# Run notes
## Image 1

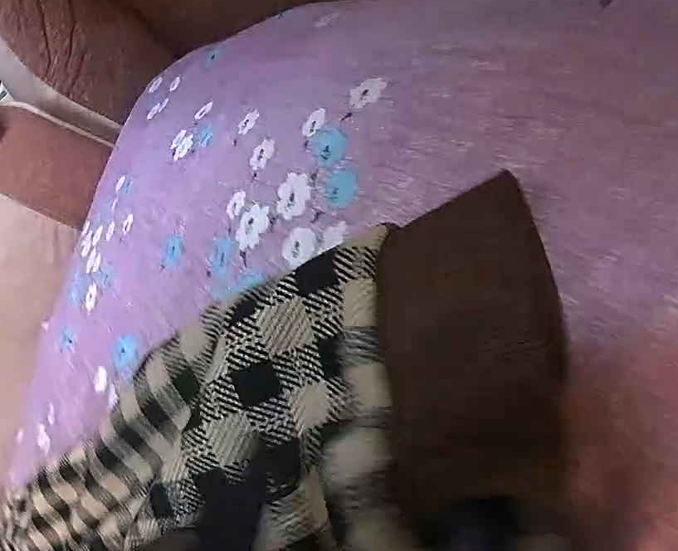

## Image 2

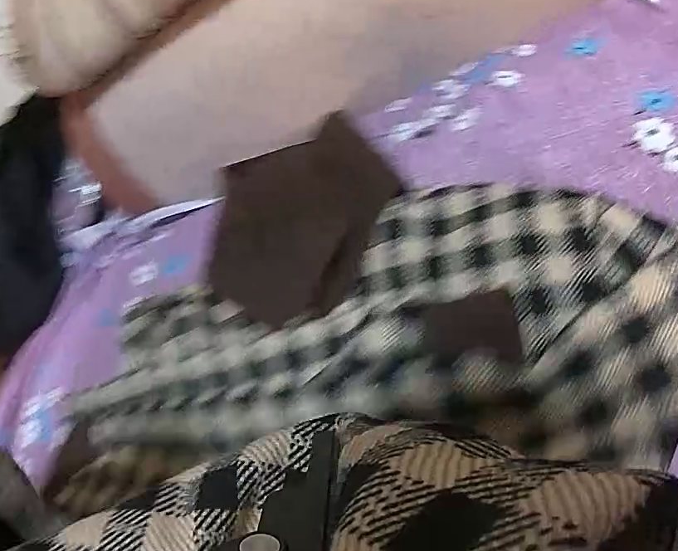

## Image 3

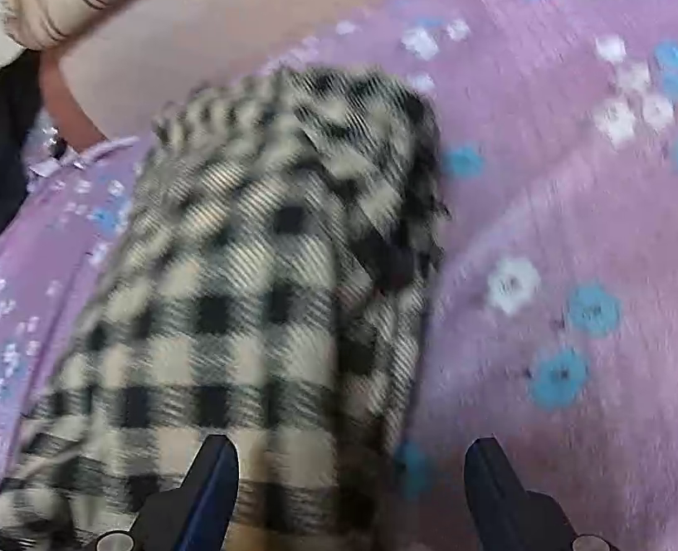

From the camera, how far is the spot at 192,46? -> 57.9 cm.
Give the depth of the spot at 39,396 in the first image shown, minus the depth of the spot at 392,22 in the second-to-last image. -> 7.3 cm.
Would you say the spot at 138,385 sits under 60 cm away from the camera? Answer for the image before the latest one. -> Yes.
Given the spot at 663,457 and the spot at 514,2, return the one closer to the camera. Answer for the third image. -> The spot at 663,457.
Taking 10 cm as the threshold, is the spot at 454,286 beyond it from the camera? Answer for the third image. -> Yes.
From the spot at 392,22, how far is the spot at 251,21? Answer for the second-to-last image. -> 12.2 cm.
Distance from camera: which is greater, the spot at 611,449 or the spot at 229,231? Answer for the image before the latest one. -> The spot at 229,231.
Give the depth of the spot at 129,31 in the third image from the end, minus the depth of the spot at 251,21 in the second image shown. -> 15.8 cm.
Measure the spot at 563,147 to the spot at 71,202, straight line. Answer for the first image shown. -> 60.6 cm.
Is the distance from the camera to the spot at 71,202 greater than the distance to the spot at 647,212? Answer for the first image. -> Yes.
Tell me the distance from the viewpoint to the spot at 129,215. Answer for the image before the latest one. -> 58.7 cm.
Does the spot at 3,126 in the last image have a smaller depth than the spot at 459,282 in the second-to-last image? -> No.
